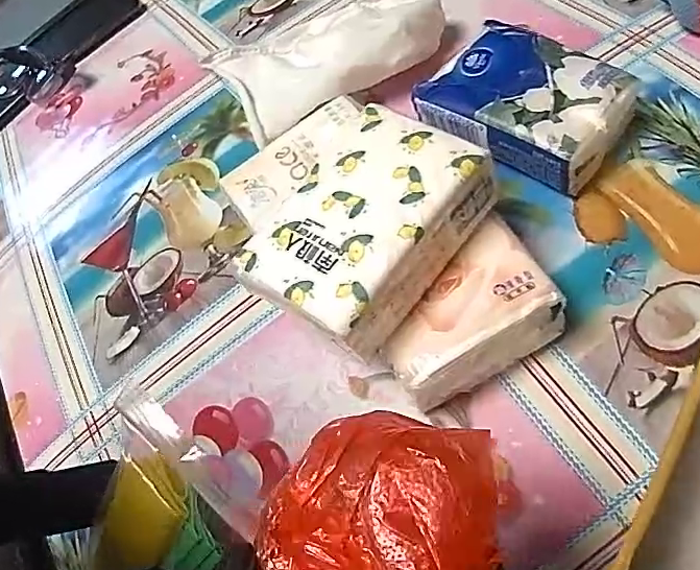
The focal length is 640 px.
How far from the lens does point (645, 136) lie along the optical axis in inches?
9.04

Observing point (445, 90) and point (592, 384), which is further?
point (445, 90)

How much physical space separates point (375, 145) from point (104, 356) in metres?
0.14

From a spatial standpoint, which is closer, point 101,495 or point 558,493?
point 101,495

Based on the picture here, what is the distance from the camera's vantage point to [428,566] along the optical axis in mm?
92

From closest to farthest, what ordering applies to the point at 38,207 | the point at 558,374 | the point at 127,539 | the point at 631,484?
the point at 127,539, the point at 631,484, the point at 558,374, the point at 38,207

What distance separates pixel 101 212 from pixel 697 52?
0.29 m

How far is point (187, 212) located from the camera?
286 millimetres

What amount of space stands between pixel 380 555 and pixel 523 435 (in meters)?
0.10

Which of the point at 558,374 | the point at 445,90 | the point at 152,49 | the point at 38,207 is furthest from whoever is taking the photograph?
the point at 152,49

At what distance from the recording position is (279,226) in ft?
0.66

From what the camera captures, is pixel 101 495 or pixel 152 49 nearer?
pixel 101 495

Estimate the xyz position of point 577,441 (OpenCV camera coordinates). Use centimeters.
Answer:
(6.8, 4.5, 17.9)

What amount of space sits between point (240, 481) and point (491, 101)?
0.531 feet

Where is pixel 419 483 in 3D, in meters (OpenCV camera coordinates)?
(0.011, 0.031, 0.098)

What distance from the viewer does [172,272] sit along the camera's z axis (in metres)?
0.27

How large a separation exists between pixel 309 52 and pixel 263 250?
0.402 feet

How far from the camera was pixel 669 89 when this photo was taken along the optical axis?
0.781ft

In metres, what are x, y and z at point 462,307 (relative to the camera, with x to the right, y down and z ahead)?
(0.033, 0.006, 0.187)

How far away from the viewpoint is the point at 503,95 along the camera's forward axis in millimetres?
227

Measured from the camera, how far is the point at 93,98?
37.9cm

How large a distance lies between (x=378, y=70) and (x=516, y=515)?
0.611 ft

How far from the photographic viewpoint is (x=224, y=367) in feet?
0.77
